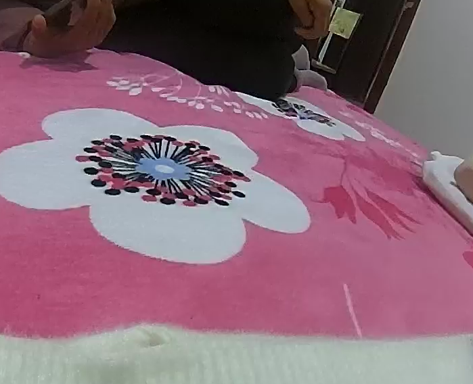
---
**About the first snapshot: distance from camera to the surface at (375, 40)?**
119.1 in

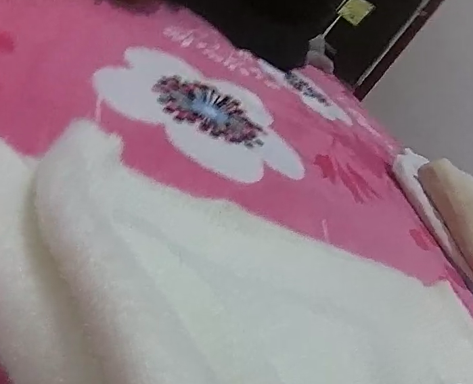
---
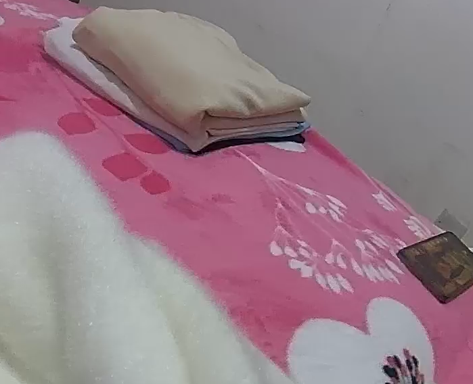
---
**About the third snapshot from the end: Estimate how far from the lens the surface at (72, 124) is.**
16.4 in

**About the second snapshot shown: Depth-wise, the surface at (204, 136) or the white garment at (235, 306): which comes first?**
the white garment at (235, 306)

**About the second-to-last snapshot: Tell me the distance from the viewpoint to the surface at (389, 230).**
23.7 in

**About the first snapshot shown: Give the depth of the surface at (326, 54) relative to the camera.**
136.0 in

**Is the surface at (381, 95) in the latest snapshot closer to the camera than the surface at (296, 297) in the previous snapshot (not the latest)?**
no

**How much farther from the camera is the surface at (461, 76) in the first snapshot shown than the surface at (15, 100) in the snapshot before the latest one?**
56.4 in

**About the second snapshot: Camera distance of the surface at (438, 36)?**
81.0 in

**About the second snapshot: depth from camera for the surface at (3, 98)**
12.8 in

